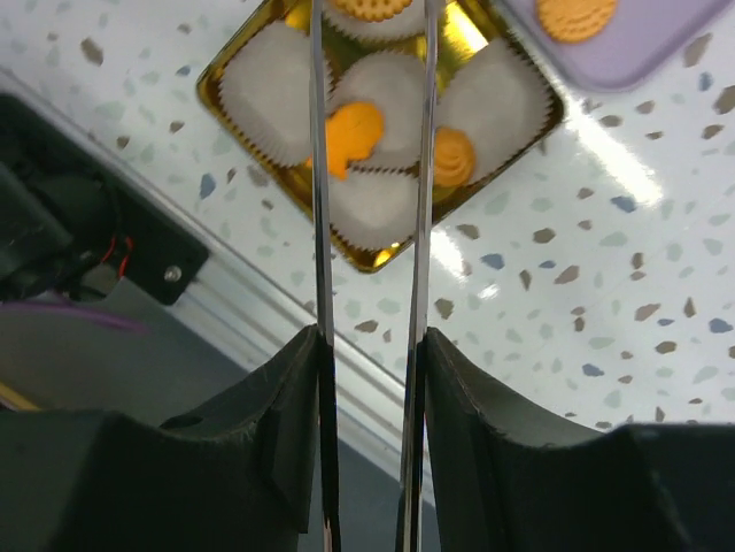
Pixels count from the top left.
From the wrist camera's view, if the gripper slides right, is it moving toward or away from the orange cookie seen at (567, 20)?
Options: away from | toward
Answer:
toward
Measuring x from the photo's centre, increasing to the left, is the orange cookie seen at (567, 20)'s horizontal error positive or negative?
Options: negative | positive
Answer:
negative
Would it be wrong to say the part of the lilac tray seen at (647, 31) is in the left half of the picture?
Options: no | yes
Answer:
yes
